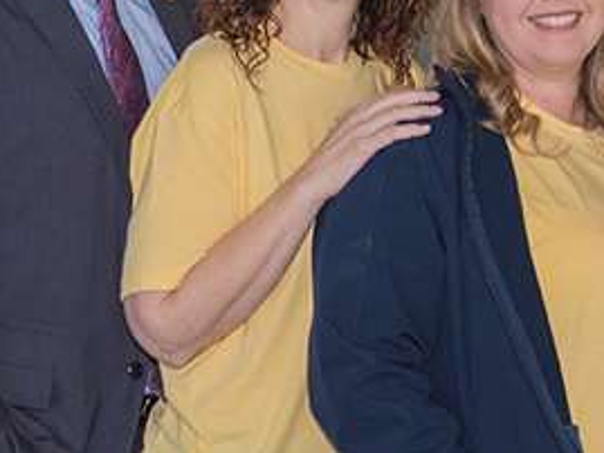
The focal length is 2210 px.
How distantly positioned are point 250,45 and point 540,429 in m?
0.58

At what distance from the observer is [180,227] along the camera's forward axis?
103 inches

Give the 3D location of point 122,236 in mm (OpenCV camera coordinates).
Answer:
(-226, 13, 2772)

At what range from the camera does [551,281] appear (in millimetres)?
2580

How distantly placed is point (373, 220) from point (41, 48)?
53cm

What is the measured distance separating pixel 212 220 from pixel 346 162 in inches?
8.0

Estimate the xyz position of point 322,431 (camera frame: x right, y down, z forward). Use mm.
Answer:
(22, 243, 2638)

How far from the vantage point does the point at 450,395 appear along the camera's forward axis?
2565 millimetres

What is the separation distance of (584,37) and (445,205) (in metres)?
0.30

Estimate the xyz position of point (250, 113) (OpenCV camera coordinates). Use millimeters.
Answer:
(-63, -137, 2667)

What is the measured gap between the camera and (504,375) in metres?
2.52

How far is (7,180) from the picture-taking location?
2.72 metres

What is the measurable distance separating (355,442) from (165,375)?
316 mm

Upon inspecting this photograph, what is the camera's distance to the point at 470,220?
99.3 inches

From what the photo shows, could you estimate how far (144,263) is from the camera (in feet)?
8.60

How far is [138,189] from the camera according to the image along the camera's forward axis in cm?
270

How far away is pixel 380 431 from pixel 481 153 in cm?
34

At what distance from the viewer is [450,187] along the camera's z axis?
2.53m
